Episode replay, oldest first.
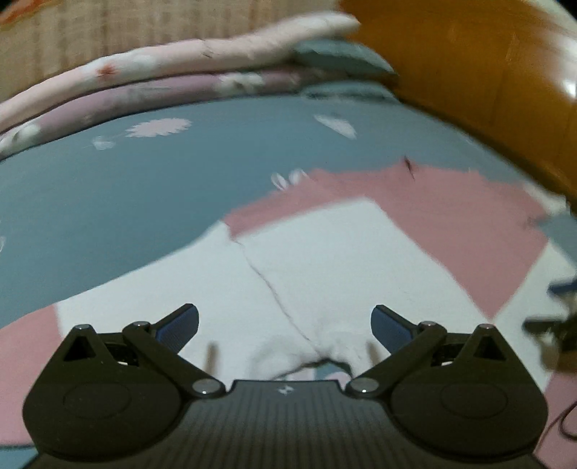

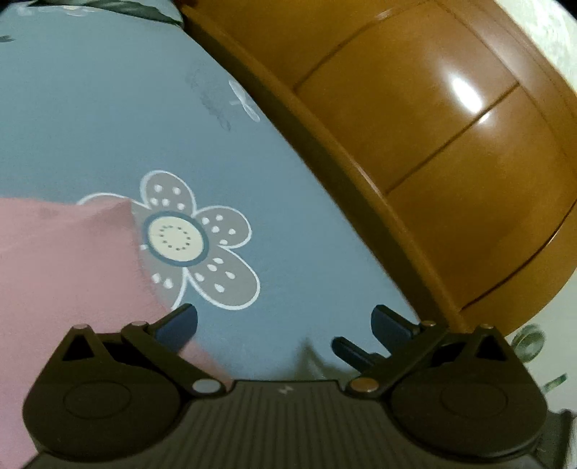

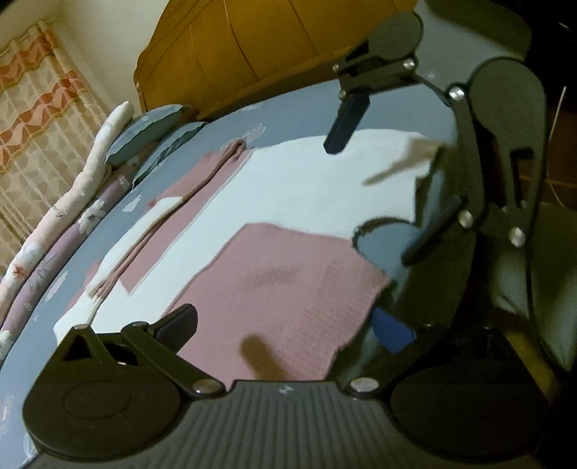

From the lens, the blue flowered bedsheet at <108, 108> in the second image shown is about 7.7 inches away.
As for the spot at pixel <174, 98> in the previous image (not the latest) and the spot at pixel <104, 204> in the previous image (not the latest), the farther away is the spot at pixel <174, 98> in the previous image (not the latest).
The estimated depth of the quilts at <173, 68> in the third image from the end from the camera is 24.1 inches.
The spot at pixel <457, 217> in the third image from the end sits 10.9 inches from the camera.
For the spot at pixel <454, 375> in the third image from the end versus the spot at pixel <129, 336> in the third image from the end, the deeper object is the spot at pixel <129, 336> in the third image from the end.
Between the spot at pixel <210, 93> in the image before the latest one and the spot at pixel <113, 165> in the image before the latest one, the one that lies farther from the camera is the spot at pixel <210, 93> in the image before the latest one.
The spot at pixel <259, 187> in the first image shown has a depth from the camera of 12.0 inches.
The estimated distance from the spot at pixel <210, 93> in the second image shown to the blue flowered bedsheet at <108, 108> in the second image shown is 7.6 inches.
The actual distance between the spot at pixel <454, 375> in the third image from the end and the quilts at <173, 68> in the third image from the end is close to 34.0 inches.
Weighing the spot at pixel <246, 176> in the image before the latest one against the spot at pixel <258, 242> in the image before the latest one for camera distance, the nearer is the spot at pixel <258, 242> in the image before the latest one.
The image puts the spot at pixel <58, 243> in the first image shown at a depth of 8.7 inches.
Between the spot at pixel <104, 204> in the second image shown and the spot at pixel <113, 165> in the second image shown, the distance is 2.0 inches.
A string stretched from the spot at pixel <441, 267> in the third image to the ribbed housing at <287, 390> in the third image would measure 5.2 inches.
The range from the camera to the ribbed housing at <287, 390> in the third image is 2.3 inches.
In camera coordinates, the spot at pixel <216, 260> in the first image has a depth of 8.4 inches.
